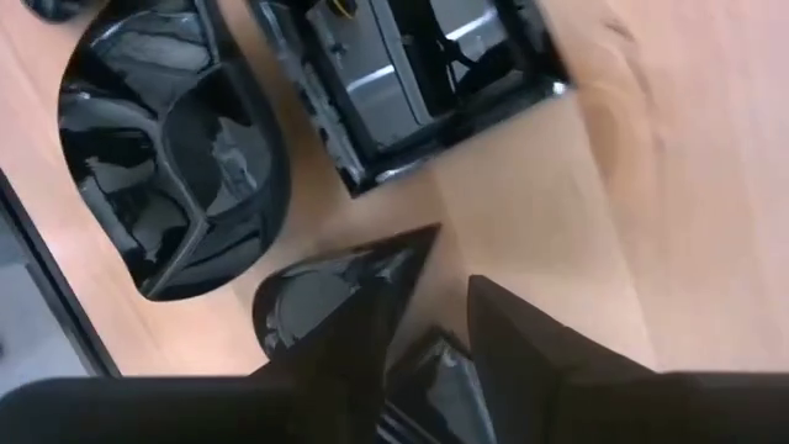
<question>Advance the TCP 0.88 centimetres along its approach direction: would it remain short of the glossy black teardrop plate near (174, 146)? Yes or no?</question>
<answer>yes</answer>
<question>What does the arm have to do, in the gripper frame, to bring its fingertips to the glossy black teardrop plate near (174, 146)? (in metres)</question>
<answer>Shift 0.074 metres left, 0.036 metres up and 0.021 metres forward.</answer>
